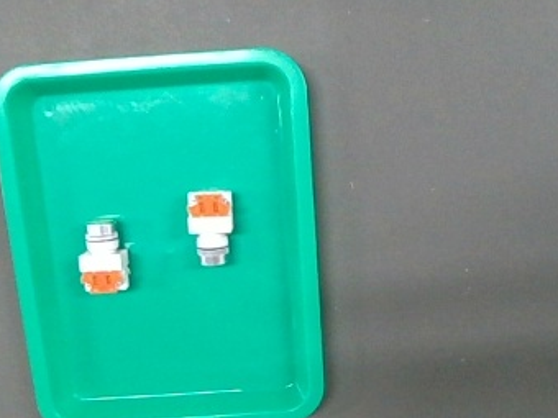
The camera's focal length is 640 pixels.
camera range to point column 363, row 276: 58.2 cm.
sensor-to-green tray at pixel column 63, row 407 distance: 57.4 cm.
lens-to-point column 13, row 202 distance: 54.8 cm.
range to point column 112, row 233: 55.5 cm.
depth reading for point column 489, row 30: 55.6 cm.
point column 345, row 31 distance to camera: 55.6 cm.
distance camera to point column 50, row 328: 56.9 cm.
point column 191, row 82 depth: 55.7 cm.
